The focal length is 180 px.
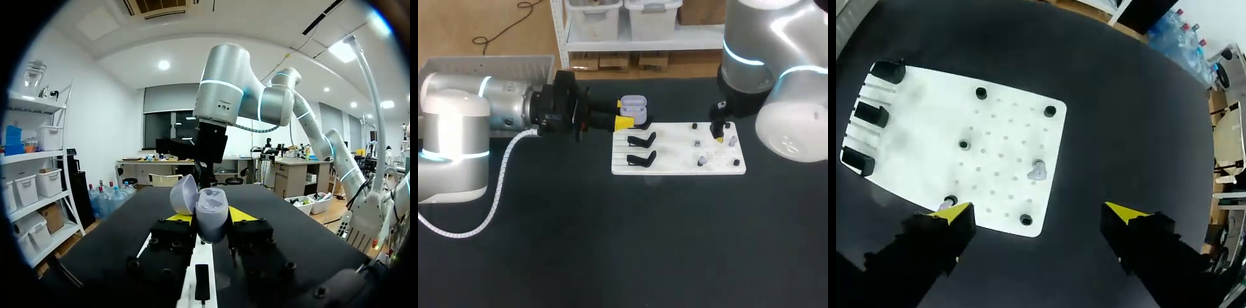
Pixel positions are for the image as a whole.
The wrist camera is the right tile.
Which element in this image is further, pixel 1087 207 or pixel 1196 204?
pixel 1196 204

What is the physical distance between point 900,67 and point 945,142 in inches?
4.28

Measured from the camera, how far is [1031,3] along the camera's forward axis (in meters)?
0.232

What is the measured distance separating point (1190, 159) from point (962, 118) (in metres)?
0.371

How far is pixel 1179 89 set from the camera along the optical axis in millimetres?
275

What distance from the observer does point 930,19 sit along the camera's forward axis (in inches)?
7.67

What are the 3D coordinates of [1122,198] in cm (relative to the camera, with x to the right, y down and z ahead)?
(10.5, 6.0, 21.8)

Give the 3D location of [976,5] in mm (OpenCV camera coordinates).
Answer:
(-107, -238, 213)

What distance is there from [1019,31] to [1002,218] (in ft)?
0.799

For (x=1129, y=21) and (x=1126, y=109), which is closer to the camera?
(x=1126, y=109)

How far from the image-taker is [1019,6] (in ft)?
0.744

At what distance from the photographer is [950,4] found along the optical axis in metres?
0.204

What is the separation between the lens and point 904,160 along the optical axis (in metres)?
0.167

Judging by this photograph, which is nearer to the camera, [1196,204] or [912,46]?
[912,46]

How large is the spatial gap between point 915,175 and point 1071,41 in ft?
0.898

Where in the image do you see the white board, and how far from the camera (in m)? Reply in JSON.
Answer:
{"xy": [1000, 124], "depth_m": 0.194}

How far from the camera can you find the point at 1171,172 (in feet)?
0.795

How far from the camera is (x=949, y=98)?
185mm
